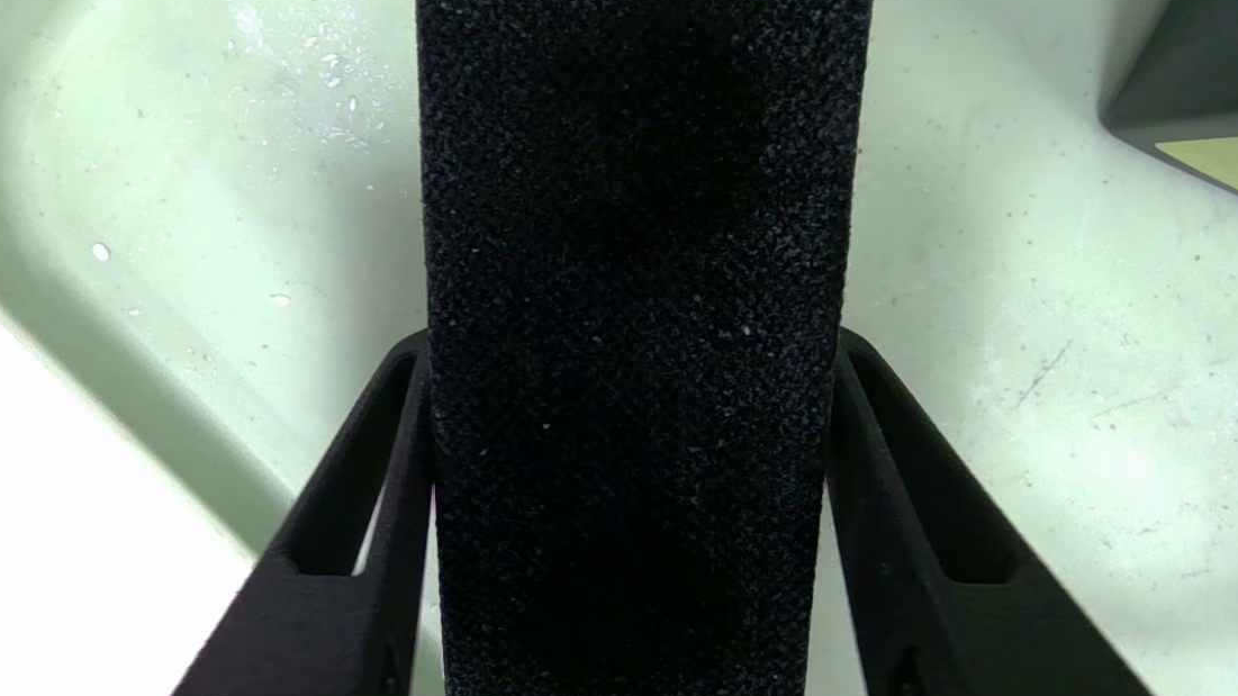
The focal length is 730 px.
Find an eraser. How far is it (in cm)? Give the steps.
Pixel: (631, 312)
Edge pixels: (431, 373), (833, 373)
Apparent span = 833 − 431 = 402 px
Real span ≈ 5.2 cm
Distance from the camera = focal length × real span / apparent span = 730 × 5.2 / 402 = 9.4 cm
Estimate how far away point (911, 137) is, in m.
0.112
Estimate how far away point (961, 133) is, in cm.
11.1
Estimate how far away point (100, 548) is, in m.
0.149
